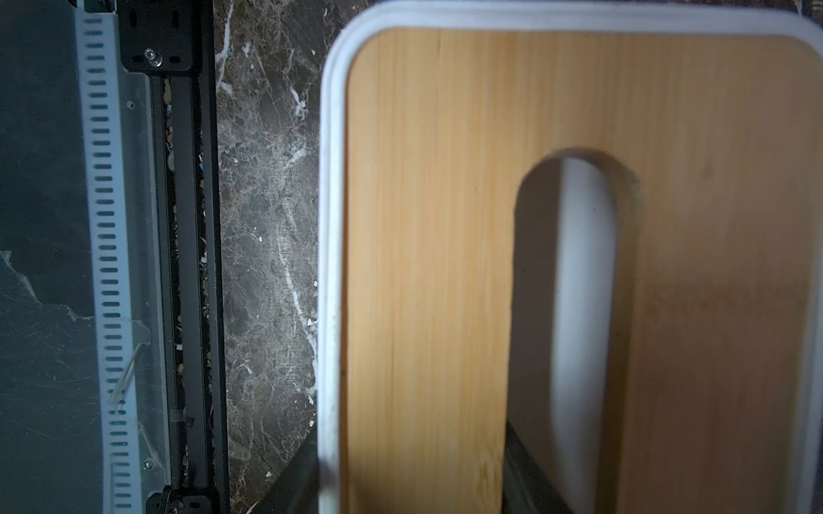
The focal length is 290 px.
Prompt: On the wrist camera, does the arm need to shift up or down to be pointed dead at the bamboo-tan lid near (428, 249)?
Response: up

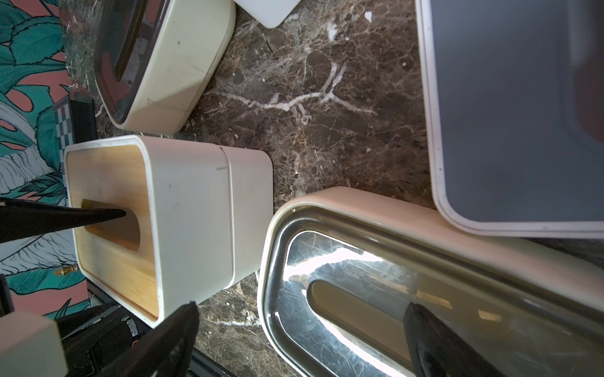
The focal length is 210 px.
Prompt: On the wrist camera, does the arm need to shift up or down to be pointed dead at the grey-lidded box near (522, 114)?
Response: up

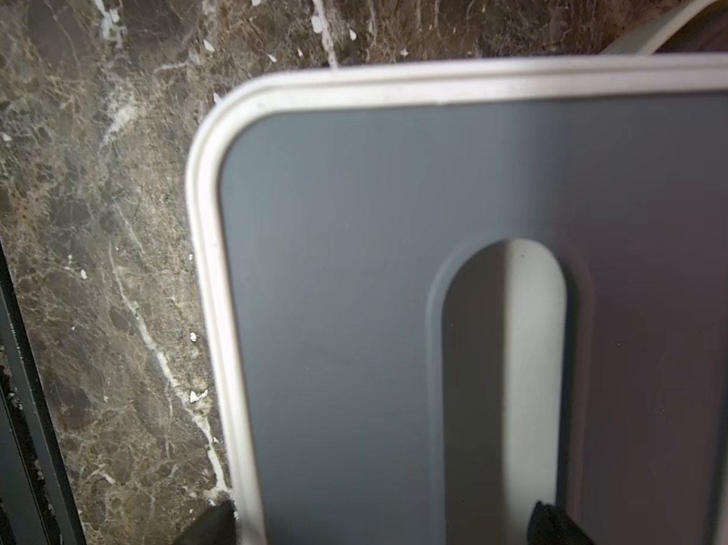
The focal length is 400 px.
Prompt: On the wrist camera, does the arm need to shift up or down to be pointed dead at the grey lid near (338, 302)?
Response: up

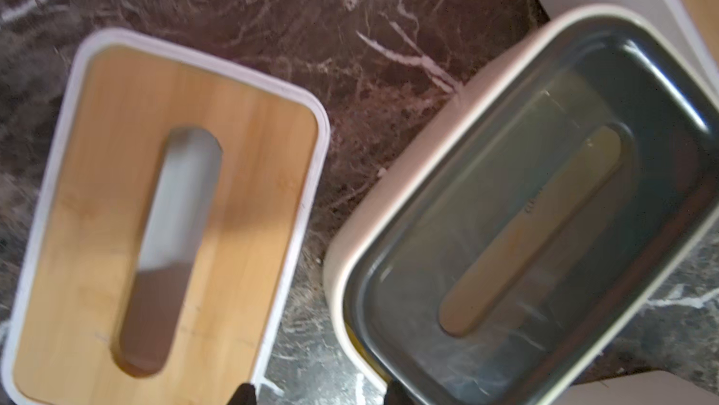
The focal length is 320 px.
Prompt: On the wrist camera, does the arm need to shift up or down to be pointed dead at the dark box near (461, 215)?
Response: up

